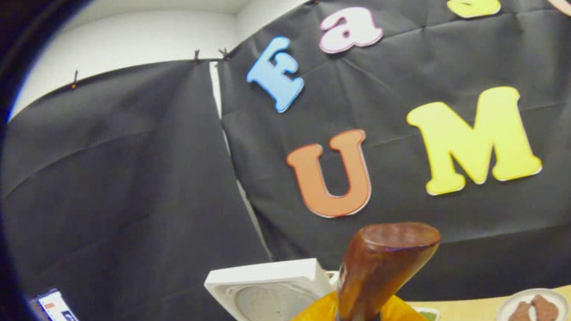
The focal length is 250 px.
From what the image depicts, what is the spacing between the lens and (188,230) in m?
0.964

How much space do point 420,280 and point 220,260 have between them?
78.6cm

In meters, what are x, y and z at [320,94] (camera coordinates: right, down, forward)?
(0.114, -0.272, 0.841)

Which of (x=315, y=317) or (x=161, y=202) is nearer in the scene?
(x=315, y=317)

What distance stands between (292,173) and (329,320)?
2.717ft

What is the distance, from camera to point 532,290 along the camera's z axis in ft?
0.885

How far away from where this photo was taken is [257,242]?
906 mm

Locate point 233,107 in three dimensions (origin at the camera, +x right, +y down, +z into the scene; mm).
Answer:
(-253, -284, 1096)

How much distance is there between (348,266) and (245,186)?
0.983 metres

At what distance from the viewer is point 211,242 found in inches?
36.76

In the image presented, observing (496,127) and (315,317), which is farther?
(496,127)

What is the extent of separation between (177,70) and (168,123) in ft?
1.108

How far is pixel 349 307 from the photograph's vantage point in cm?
8.2

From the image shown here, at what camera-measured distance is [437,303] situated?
48.0 centimetres

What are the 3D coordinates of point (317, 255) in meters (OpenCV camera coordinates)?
(0.108, 0.404, 0.837)

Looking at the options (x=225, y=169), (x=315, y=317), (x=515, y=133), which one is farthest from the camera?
(x=225, y=169)

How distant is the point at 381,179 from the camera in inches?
27.31

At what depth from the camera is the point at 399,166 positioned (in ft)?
2.157

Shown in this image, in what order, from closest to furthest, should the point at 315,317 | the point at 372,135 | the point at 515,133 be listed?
1. the point at 315,317
2. the point at 515,133
3. the point at 372,135

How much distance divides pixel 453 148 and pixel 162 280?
4.504ft

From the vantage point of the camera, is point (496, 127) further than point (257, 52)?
No

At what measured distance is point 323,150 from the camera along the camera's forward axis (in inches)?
32.50

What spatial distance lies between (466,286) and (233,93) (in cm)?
128.8
